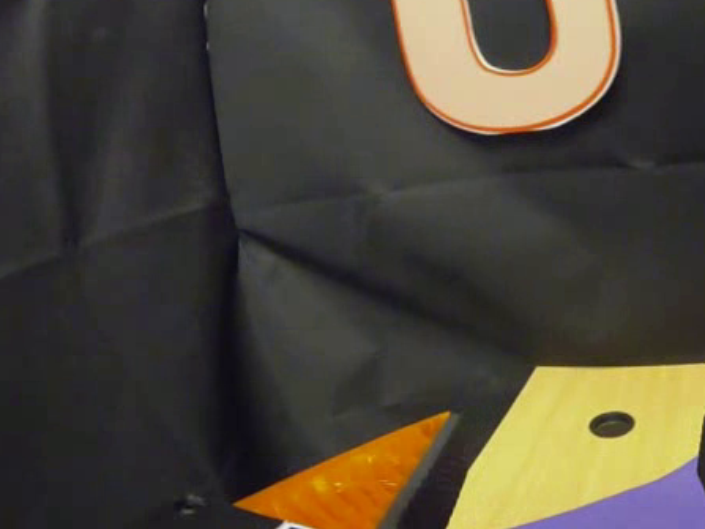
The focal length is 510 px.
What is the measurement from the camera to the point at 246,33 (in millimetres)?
718

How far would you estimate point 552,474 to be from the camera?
0.501 metres

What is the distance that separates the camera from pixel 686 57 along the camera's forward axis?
0.384 metres

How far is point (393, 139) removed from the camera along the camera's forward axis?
0.665 m

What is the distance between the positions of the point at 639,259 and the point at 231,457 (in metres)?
0.730

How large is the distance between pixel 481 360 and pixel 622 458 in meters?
0.334

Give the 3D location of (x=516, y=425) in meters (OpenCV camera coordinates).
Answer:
(0.198, 0.248, 0.620)

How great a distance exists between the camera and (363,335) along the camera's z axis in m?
0.851

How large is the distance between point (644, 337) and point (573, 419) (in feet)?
0.566

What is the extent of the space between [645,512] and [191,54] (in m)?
0.919

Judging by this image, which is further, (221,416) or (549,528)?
(221,416)

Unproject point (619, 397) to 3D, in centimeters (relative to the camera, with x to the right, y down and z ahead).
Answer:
(34.2, 21.8, 59.8)

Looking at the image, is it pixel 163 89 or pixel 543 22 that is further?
pixel 163 89

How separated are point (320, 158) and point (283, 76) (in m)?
0.152

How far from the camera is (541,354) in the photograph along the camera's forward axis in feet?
2.391

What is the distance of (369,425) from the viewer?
86.0cm

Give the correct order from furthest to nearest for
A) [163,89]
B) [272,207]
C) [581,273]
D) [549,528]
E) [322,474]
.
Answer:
[272,207], [163,89], [581,273], [549,528], [322,474]

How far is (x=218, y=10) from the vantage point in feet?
2.403

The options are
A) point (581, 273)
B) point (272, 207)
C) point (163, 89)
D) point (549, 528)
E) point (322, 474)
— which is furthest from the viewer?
point (272, 207)

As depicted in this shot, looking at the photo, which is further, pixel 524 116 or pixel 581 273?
pixel 581 273

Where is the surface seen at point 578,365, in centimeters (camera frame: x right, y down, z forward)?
(33.0, 18.4, 70.4)

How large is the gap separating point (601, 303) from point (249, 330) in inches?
22.47

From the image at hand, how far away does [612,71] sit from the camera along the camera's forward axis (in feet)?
1.449
